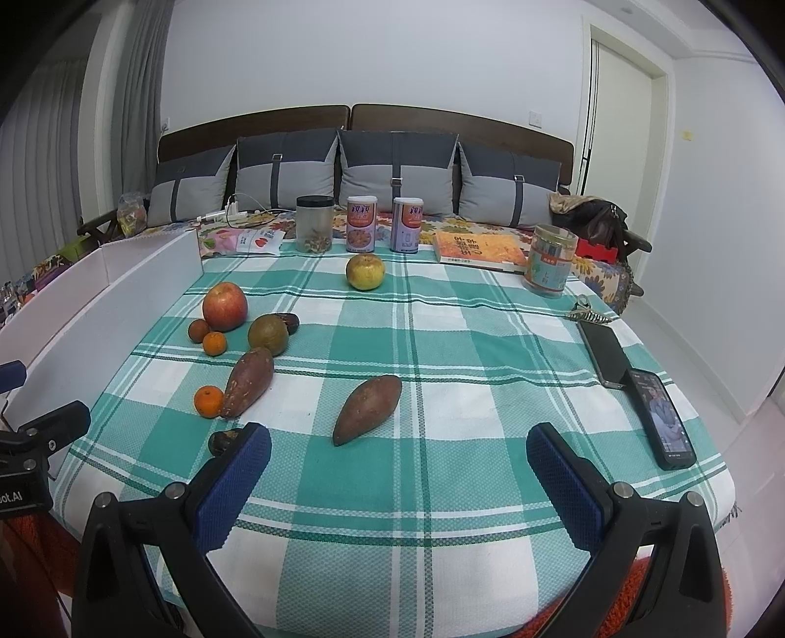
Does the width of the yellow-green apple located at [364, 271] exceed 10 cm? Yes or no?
no

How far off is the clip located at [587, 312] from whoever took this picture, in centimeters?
45 cm

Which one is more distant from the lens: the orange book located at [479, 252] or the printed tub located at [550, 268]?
the orange book

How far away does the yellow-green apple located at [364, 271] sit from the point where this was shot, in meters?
0.46 m

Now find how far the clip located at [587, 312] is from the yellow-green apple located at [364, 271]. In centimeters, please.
39 cm

